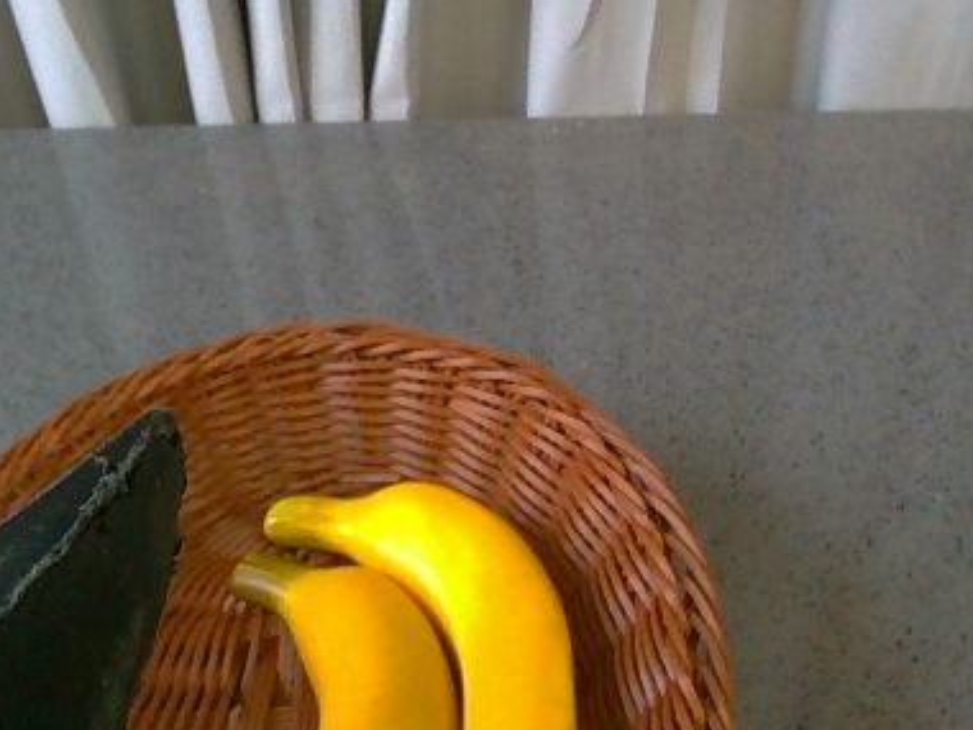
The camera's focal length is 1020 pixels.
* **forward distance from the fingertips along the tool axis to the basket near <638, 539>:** 5.3 inches
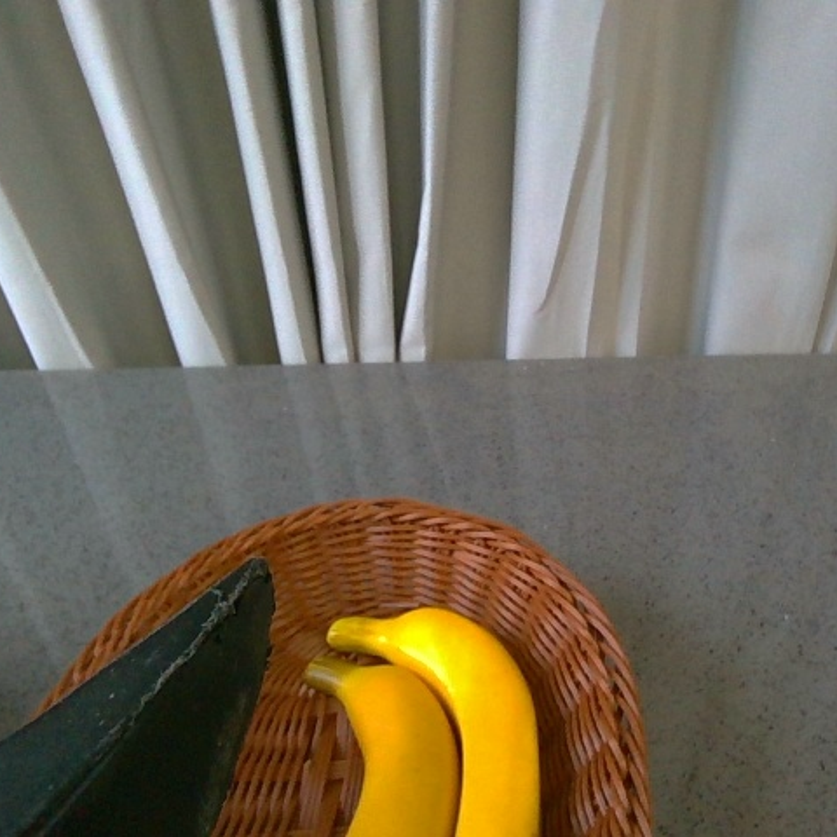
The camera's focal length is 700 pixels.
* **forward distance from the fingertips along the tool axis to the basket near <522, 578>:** 7.2 inches
